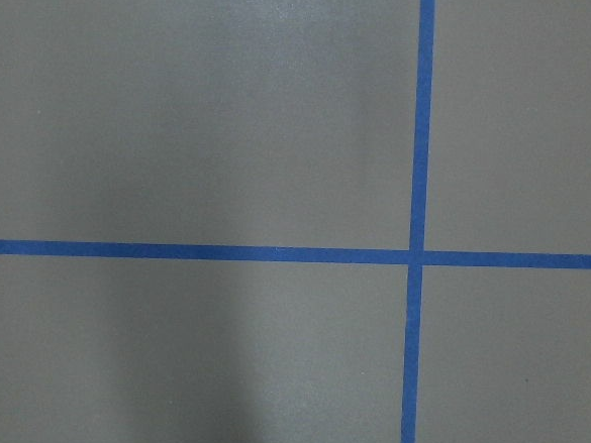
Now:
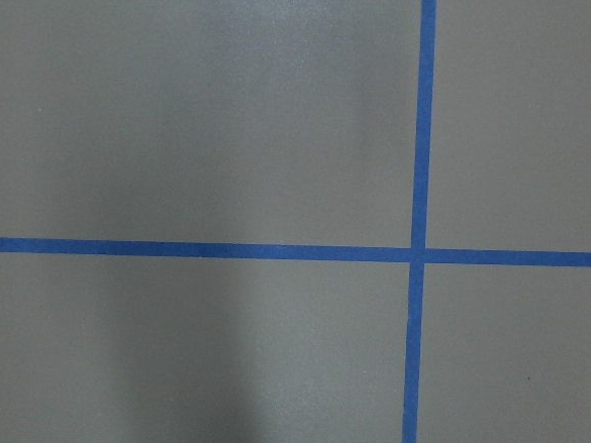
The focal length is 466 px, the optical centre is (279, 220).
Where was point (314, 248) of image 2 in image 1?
[313, 250]
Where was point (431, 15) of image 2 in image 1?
[430, 18]
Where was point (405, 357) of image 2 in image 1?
[404, 359]
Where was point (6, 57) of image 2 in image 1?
[4, 58]
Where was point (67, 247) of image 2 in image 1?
[65, 249]
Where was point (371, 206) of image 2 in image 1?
[369, 208]
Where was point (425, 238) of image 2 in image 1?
[424, 240]
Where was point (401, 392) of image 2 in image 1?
[400, 393]
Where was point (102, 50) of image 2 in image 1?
[101, 53]
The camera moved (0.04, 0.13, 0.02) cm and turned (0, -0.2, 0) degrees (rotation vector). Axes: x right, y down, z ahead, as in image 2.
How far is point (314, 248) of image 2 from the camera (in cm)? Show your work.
In image 1: (313, 250)
Lens distortion: small
Without the rotation = (313, 250) rotated by (0, 0.2, 0) degrees = (315, 250)
Shift in y = 250 − 248 = 2 px, too small to triangulate
Estimated depth ≈ 32.0 cm
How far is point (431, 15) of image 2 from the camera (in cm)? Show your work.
In image 1: (430, 18)
Lens distortion: small
Without the rotation = (430, 18) rotated by (0, 0.2, 0) degrees = (432, 18)
Shift in y = 18 − 15 = 3 px, too small to triangulate
Estimated depth ≈ 31.2 cm
